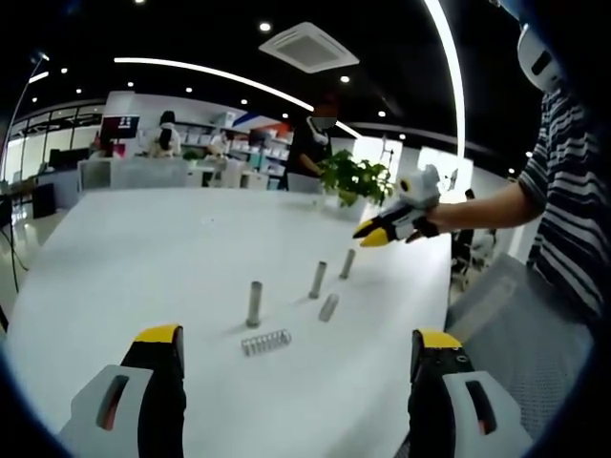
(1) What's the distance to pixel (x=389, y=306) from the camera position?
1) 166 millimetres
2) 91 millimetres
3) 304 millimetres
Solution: 3) 304 millimetres
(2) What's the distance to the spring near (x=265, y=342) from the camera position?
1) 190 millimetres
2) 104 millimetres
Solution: 1) 190 millimetres
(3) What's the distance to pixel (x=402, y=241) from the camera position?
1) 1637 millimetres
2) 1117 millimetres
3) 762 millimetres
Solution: 3) 762 millimetres
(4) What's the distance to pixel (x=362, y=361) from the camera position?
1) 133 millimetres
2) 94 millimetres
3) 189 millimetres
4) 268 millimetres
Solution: 3) 189 millimetres
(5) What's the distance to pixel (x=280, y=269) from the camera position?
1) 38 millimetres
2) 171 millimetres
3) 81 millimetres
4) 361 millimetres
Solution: 4) 361 millimetres
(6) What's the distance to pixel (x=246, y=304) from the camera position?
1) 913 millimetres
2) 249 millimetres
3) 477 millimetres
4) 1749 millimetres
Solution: 2) 249 millimetres
